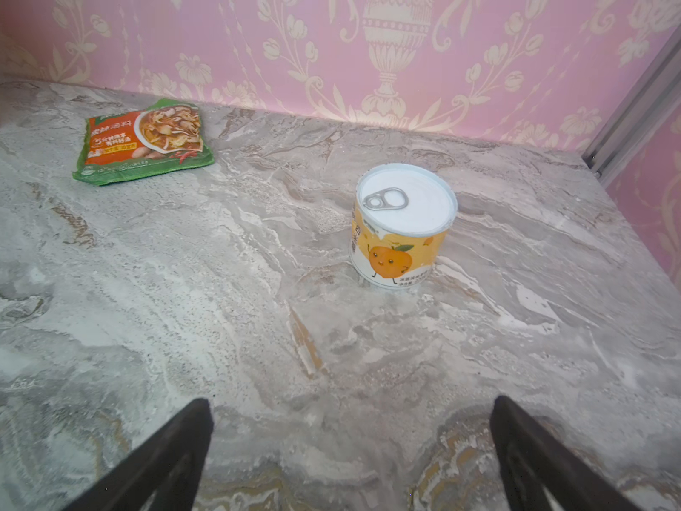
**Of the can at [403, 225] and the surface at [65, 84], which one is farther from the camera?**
surface at [65, 84]

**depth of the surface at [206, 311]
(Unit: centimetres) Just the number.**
21.3

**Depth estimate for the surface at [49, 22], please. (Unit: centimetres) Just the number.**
39.6

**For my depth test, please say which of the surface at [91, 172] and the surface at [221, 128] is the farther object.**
surface at [221, 128]

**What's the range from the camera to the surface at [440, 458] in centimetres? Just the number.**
16.5

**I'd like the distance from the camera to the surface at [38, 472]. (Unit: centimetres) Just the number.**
15.4

